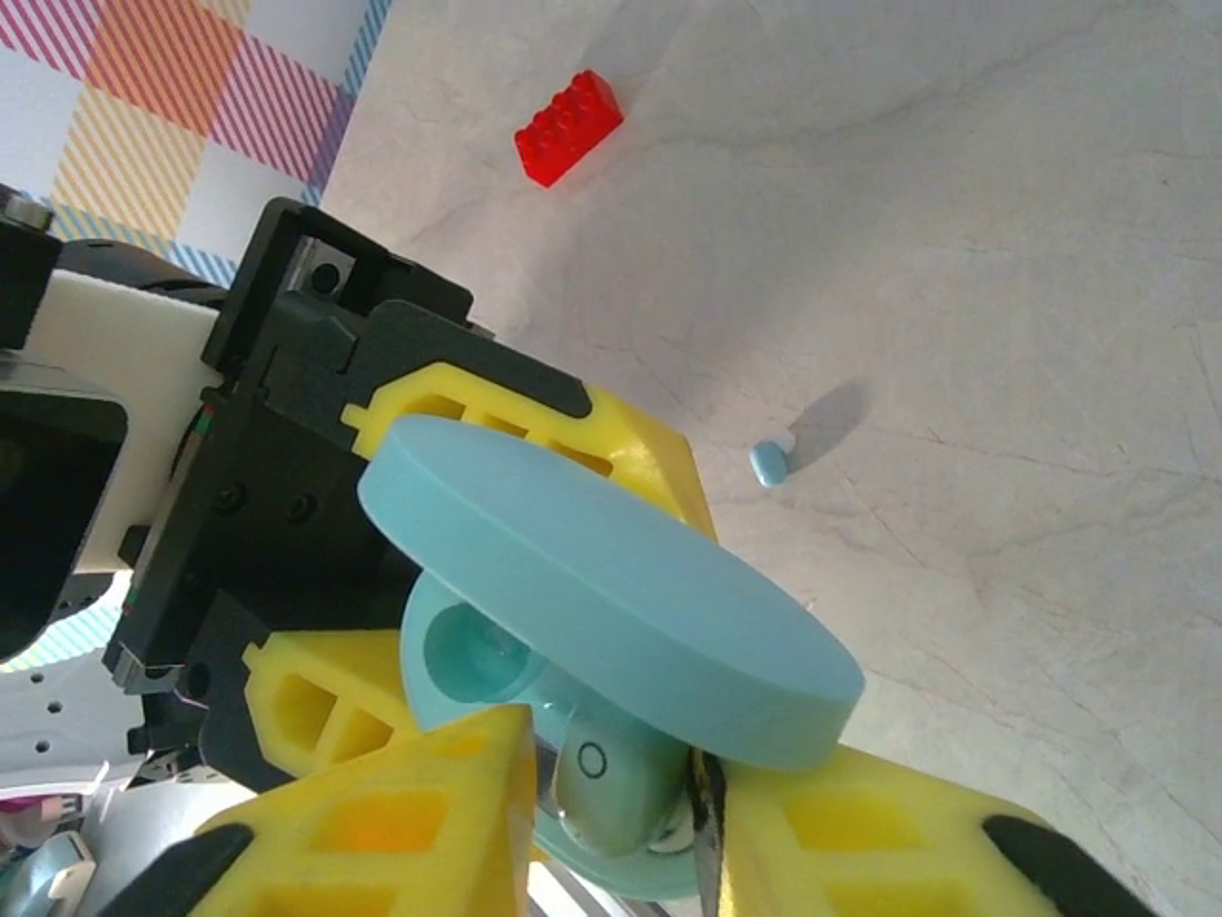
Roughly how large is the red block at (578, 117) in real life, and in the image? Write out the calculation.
True size ≈ 6.6 cm
Edges: (525, 169), (609, 89)
Size in pixels = sqrt((609 - 525)^2 + (169 - 89)^2) = 116 px
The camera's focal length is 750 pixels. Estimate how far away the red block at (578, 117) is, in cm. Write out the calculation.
Depth = focal length * true size / size in pixels = 750 * 6.6 / 116 = 42.7 cm
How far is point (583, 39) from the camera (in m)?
0.461
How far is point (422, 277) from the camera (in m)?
0.153
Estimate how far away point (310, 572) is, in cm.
14.5
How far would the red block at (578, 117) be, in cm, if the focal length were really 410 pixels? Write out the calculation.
Depth = focal length * true size / size in pixels = 410 * 6.6 / 116 = 23.3 cm
